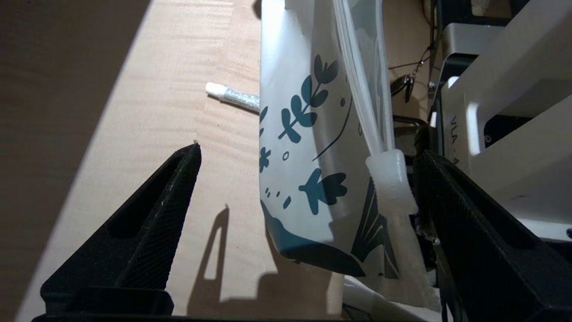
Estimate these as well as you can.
Query: At what distance from the camera does the surface at (30,264) appear? Give it in centimeters. Digits only.
Result: 19.1
Query: At what distance from the camera does the surface at (554,232) appear? Give it in centimeters. Digits only.
Result: 30.2
Query: At what distance from the camera does the surface at (115,90) appear? Give it in centimeters. Digits only.
Result: 23.9
Query: At what distance from the camera does the surface at (90,122) appear? Give it in centimeters. Digits only.
Result: 22.8
Query: At what distance from the camera does the surface at (527,94) appear? Give it in centimeters. Digits only.
Result: 28.9
Query: At what distance from the camera does the surface at (210,58) appear? Give it in centimeters. Digits only.
Result: 25.3
Query: Along the viewing direction, how far away is the surface at (200,75)? Give it in centimeters. Digits only.
Result: 24.6
